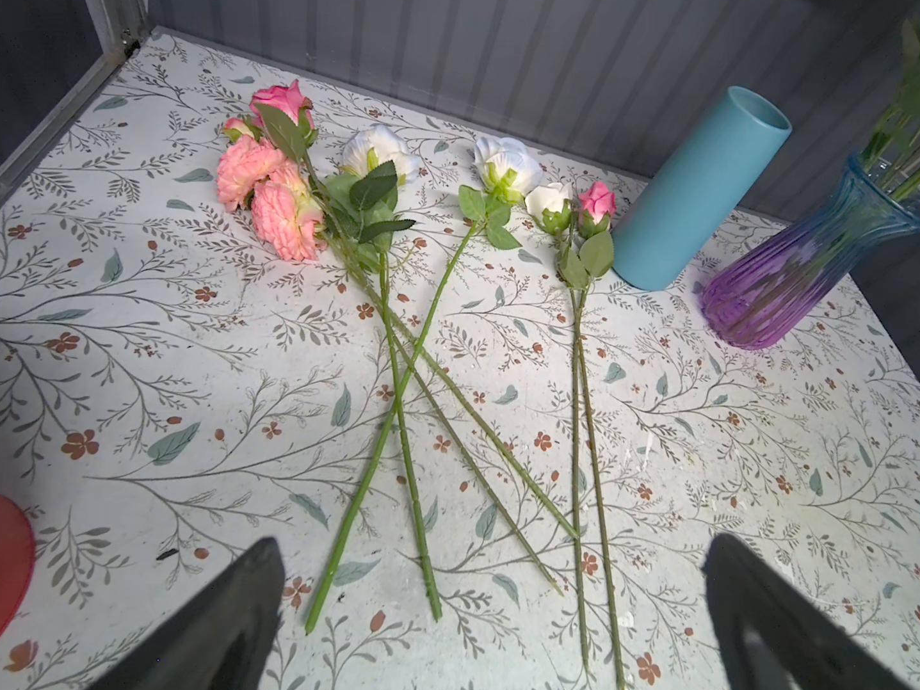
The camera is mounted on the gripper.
If this image were mirrored top-to-bottom, would the teal cylinder vase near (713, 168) then be to the left or right of the pink rose near (248, 160)?
(a) left
(b) right
-> (b)
If the teal cylinder vase tows the pink rose near (248, 160) behind it, which way is the pair heading in the image, left or right?
(a) right
(b) left
-> (a)
